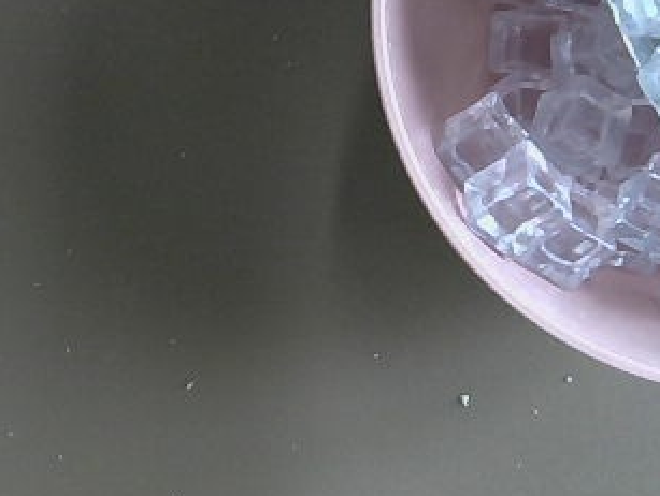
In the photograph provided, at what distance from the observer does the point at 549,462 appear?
36.3cm

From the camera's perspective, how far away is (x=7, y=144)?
0.355 meters

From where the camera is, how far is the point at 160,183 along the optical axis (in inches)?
14.00

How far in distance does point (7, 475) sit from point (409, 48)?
0.717 ft

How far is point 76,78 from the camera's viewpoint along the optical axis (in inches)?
13.86

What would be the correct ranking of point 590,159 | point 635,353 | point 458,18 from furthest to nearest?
point 458,18 → point 590,159 → point 635,353

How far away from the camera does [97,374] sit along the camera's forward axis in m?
0.364

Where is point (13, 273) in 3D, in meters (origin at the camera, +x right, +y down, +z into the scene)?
(-0.115, 0.009, 0.361)

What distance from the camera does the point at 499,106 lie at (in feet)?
1.004

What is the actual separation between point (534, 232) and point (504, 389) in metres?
0.088

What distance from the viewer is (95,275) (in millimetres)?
360

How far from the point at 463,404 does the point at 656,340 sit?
0.094m

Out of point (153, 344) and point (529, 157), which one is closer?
point (529, 157)

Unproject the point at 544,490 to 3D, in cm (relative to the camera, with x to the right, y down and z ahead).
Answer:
(7.7, 8.7, 36.4)

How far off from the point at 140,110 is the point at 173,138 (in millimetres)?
15

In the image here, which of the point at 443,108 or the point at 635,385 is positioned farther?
the point at 635,385

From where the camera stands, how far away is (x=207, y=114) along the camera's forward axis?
0.352m

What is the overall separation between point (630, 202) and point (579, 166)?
1.9 cm

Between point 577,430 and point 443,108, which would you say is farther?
point 577,430

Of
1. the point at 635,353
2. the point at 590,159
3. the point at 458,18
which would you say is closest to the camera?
the point at 635,353

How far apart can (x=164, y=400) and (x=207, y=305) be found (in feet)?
0.126

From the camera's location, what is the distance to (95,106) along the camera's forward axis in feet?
1.158

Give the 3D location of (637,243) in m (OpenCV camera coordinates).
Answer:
(0.092, -0.001, 0.301)
